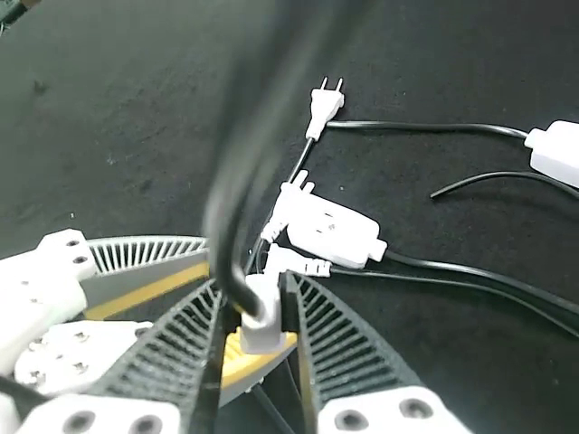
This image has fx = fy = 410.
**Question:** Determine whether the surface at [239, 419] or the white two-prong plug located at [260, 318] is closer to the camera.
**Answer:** The white two-prong plug located at [260, 318]

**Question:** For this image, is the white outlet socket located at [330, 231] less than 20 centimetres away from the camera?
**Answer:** No

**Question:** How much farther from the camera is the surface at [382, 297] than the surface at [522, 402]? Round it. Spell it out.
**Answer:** Four centimetres

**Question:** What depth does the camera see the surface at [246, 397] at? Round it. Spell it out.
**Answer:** Twenty-two centimetres

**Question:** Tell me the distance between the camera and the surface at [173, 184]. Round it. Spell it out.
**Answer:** Thirty centimetres

